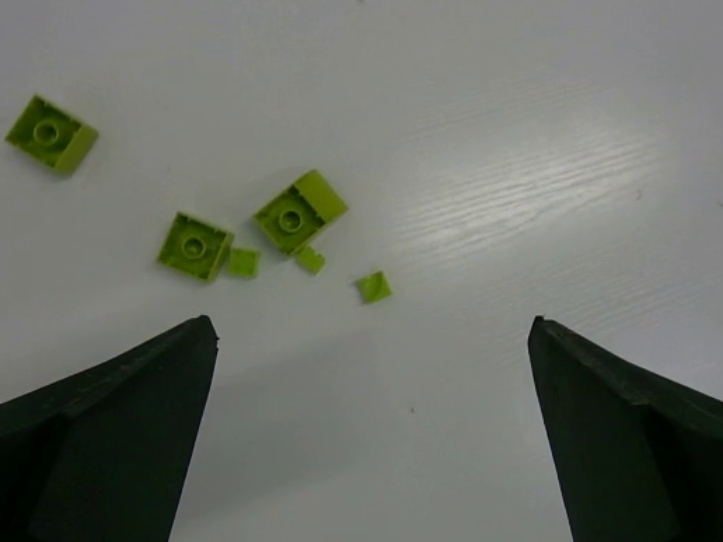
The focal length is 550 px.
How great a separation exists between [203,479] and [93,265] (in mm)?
143

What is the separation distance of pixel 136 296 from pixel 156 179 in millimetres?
70

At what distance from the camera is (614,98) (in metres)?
0.346

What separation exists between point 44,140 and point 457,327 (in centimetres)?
26.2

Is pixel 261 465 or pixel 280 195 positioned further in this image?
pixel 261 465

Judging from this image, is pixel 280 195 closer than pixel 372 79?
Yes

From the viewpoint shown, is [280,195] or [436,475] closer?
[280,195]

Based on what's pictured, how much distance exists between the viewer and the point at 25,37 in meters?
0.329

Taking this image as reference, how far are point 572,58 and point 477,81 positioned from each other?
0.066 m

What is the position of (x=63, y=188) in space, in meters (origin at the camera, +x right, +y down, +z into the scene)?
(-0.174, -0.049, 0.331)

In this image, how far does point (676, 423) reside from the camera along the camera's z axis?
7.3 cm

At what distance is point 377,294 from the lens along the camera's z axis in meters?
0.333

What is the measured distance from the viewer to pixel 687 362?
0.348 m

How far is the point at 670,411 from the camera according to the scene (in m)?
0.079

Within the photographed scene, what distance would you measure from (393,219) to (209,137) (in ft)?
0.397

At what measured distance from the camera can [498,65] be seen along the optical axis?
13.48 inches

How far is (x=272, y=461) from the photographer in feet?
1.103

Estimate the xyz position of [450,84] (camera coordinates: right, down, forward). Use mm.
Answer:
(56, -117, 341)

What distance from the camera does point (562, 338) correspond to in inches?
4.79

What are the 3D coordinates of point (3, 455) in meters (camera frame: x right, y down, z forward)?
(-0.046, 0.024, 0.073)

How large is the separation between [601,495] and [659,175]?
310 millimetres
